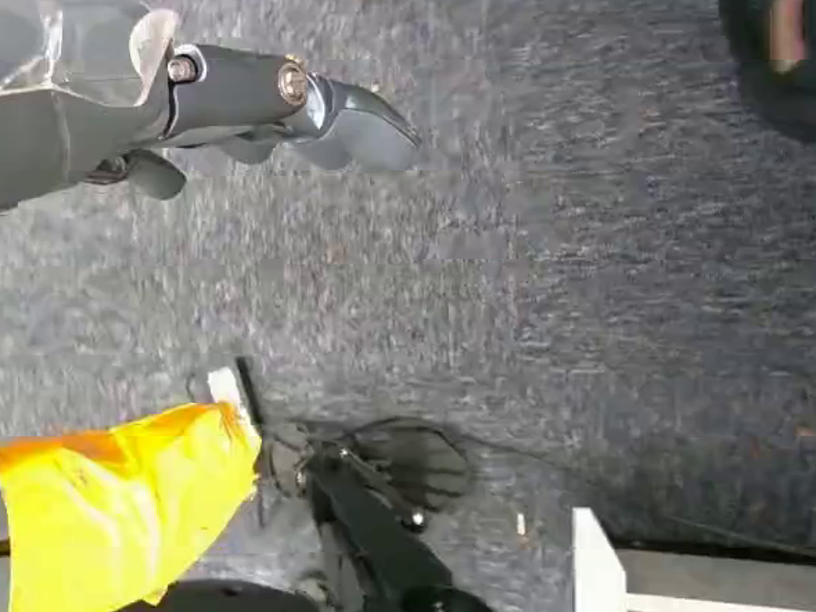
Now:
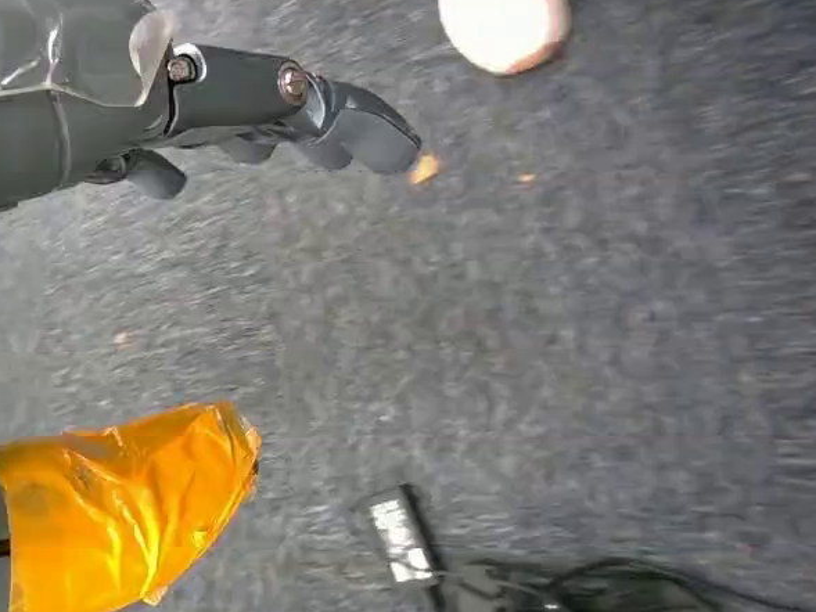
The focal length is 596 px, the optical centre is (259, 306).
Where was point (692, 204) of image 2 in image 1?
[497, 130]
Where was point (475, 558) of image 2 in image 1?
[290, 418]
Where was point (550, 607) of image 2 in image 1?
[343, 453]
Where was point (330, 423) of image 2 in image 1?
[178, 300]
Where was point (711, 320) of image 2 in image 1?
[494, 230]
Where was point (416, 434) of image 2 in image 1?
[253, 312]
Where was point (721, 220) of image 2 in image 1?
[515, 148]
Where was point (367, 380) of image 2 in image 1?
[215, 262]
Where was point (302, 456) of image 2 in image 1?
[149, 328]
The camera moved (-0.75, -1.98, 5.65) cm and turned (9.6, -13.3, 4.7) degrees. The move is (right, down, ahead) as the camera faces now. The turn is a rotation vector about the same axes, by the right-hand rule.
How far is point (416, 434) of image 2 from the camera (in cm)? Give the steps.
Same point in image 1: (253, 312)
Lens distortion: small
Without the rotation = (253, 312) rotated by (-9.6, 13.3, -4.7) degrees = (400, 409)
Parallax in y = 409 - 434 = -25 px
Pixels from centre = 409 - 306 = 103 px
Depth = (focal length * move down - pixels from centre * move ahead) / parallax = (596 * (-1.98) - 103 * 5.65) / (-25) = (-1180.08 - 581.95) / (-25) = -1762.03 / (-25) = 70.5 cm
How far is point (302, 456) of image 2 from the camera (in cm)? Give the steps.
Same point in image 1: (149, 328)
Lens distortion: small
Without the rotation = (149, 328) rotated by (-9.6, 13.3, -4.7) degrees = (294, 432)
Parallax in y = 432 - 456 = -24 px
Pixels from centre = 432 - 306 = 126 px
Depth = (focal length * move down - pixels from centre * move ahead) / parallax = (596 * (-1.98) - 126 * 5.65) / (-24) = (-1180.08 - 711.9) / (-24) = -1891.98 / (-24) = 78.8 cm
